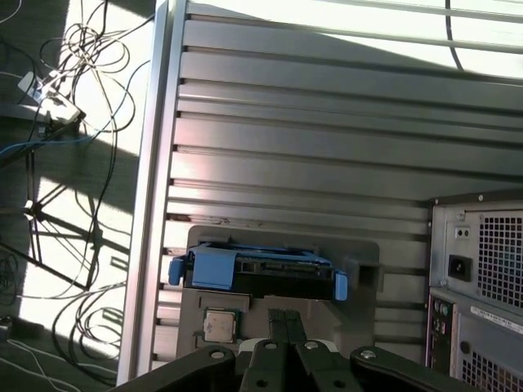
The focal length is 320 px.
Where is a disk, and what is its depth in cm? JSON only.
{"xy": [257, 273], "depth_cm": 21.7}
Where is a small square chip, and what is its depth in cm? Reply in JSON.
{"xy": [217, 323], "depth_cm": 34.7}
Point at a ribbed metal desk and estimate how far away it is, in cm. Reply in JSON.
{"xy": [328, 122], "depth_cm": 38.2}
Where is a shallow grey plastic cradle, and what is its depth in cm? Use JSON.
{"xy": [360, 253], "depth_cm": 37.0}
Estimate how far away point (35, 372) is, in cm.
118.1
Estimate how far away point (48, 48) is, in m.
1.209
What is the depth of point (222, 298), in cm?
35.1
